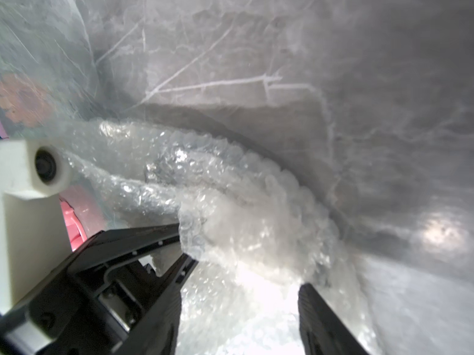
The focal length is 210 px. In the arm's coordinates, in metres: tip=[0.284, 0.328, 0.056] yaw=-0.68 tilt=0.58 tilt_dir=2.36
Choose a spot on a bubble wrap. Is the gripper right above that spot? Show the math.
Bubble wrap: at (250, 295)
Where the gripper would land: (245, 273)
Error right in the image ~ -0.004 m
Error up in the image ~ -0.036 m
Image right, in the arm's axes = (cos(yaw), sin(yaw)) = (cos(-0.68), sin(-0.68)) = (0.778, -0.629)
Image up, in the arm's axes = (-sin(yaw), cos(yaw)) = (0.629, 0.778)
Move = error right * image right + error up * image up = -0.004 * (0.778, -0.629) + (-0.036) * (0.629, 0.778) = (-0.026, -0.025) m
New position = tip + move = (0.284, 0.328) + (-0.026, -0.025) = (0.258, 0.303) m
Length of the move = sqrt((-0.026)**2 + (-0.025)**2) = 0.036 m
Lined up (within 0.02 m)? 0.036 >= 0.02, so no
